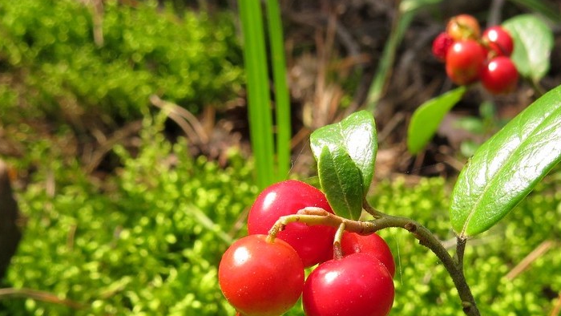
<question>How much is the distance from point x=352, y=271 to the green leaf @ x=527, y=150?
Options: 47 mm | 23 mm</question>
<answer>23 mm</answer>
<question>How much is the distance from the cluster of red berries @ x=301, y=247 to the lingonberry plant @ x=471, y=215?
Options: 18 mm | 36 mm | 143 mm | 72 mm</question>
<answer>18 mm</answer>
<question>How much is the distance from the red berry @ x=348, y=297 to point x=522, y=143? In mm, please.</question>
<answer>26 mm</answer>
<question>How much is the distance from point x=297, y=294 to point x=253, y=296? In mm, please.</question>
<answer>4 mm</answer>
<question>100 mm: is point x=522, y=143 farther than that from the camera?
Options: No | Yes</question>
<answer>No</answer>
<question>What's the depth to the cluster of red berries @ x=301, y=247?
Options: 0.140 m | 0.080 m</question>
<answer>0.080 m</answer>
